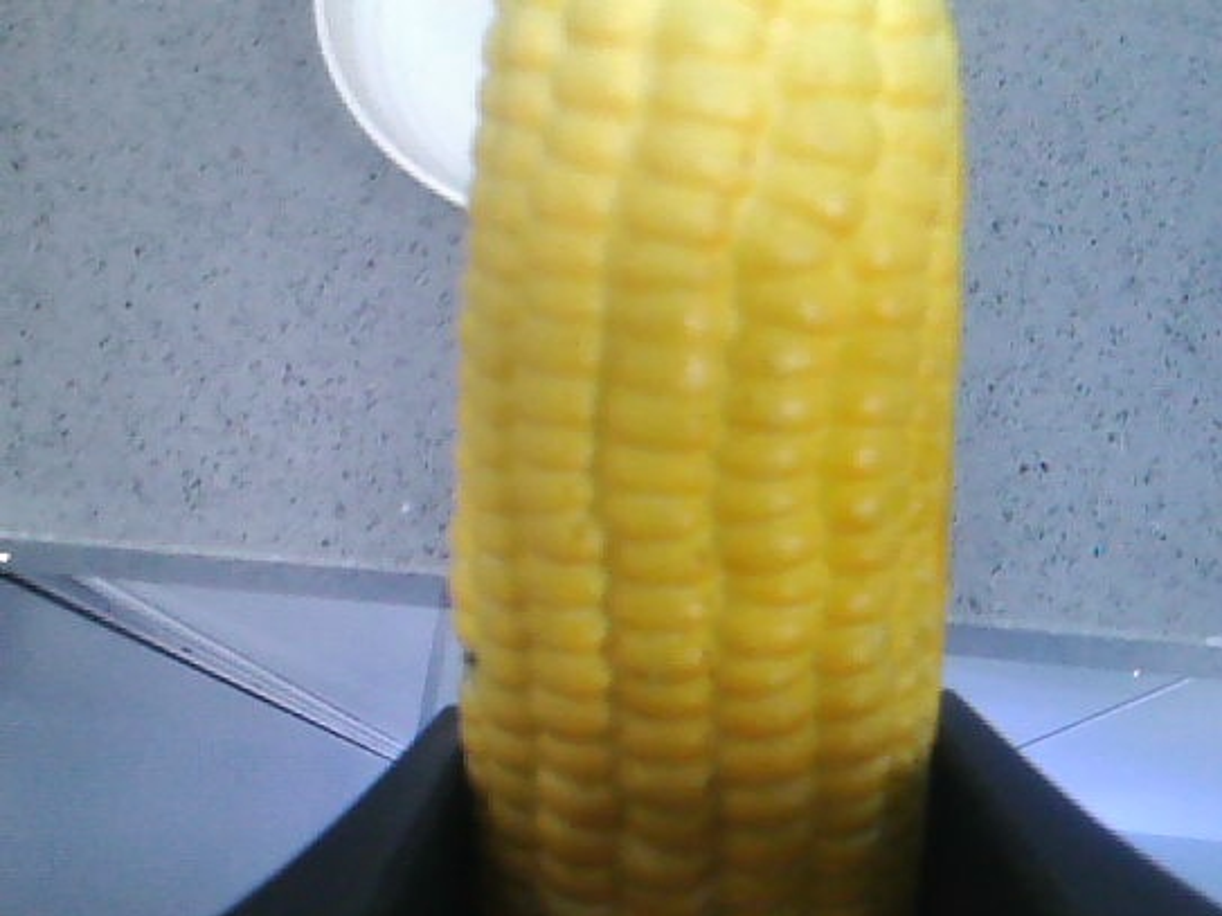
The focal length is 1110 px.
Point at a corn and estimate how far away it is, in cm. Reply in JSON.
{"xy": [712, 316], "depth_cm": 8.4}
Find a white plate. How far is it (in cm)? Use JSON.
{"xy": [401, 57], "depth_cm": 36.9}
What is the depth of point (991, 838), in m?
0.085
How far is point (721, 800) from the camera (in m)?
0.090
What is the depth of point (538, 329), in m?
0.086
